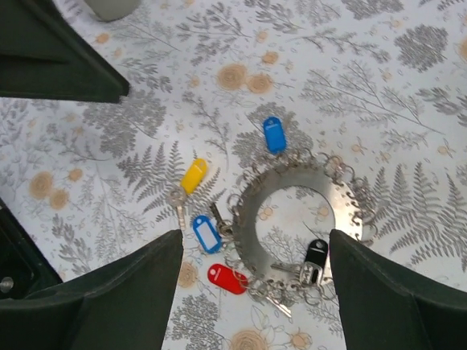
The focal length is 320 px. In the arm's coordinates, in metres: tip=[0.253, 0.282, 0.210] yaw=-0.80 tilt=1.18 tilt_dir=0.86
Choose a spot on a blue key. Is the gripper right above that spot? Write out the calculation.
Blue key: at (274, 134)
Spot straight below the gripper: (299, 267)
Error right in the picture ≈ -0.022 m
Error up in the picture ≈ 0.151 m
Picture right, in the arm's axes = (cos(yaw), sin(yaw)) = (cos(-0.80), sin(-0.80)) = (0.697, -0.717)
Picture up, in the arm's axes = (-sin(yaw), cos(yaw)) = (0.717, 0.697)
Move = error right × picture right + error up × picture up = -0.022 × (0.697, -0.717) + 0.151 × (0.717, 0.697) = (0.093, 0.121) m
Goal = tip + move = (0.253, 0.282) + (0.093, 0.121) = (0.346, 0.403) m
Length of the move = √(0.093² + 0.121²) = 0.153 m
Lined up (within 0.02 m)? 0.153 ≥ 0.02, so no
